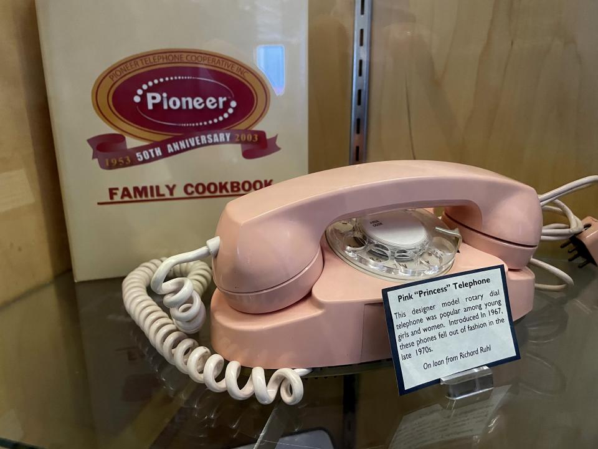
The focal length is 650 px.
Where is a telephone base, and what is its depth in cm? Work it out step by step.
Location: (335, 317)
Opposite edges: (215, 344), (532, 274)
Span in the image = √((532 - 215)² + (344 - 274)²) = 325 px
Physical span ≈ 19.5 cm
Distance from the camera = focal length × physical span / span in the image = 650 × 19.5 / 325 = 39.0 cm
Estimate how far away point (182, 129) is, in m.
0.52
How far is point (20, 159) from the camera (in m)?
0.50
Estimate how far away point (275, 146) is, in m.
0.54
